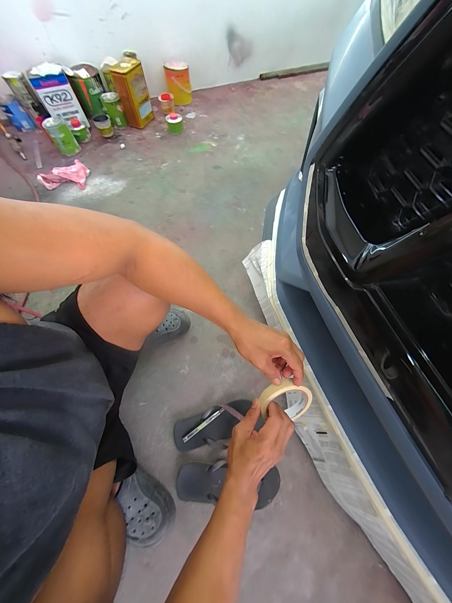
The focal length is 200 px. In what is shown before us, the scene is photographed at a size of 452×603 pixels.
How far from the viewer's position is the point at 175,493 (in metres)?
0.535

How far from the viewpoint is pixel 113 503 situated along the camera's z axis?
357mm

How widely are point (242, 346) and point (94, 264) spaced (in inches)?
9.20

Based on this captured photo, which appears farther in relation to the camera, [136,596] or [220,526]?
[136,596]

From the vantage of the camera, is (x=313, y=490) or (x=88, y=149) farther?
(x=88, y=149)

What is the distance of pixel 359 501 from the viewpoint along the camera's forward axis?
0.424 meters

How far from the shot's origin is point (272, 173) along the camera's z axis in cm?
105.3

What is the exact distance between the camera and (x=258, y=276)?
2.292 feet

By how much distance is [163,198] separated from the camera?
988mm

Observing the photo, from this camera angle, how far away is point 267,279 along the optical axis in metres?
0.593

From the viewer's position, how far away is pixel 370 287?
0.260 metres

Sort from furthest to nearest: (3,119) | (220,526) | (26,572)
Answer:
1. (3,119)
2. (220,526)
3. (26,572)

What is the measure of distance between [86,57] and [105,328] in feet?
5.899

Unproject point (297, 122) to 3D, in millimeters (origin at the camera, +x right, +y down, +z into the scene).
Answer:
(438, -1095, 1217)

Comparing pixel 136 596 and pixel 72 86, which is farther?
pixel 72 86

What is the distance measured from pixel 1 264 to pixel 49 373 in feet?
0.400

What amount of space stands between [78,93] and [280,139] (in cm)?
114.8

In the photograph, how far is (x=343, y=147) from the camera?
0.264 metres

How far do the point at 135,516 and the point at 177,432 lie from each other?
18.6cm

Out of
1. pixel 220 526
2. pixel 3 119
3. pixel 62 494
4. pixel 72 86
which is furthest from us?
pixel 3 119

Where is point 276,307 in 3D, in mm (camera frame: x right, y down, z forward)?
(138, 16, 540)

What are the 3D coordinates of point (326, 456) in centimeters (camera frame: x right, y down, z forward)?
(25.0, 38.4, 49.5)

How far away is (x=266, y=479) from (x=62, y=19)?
2.066 meters
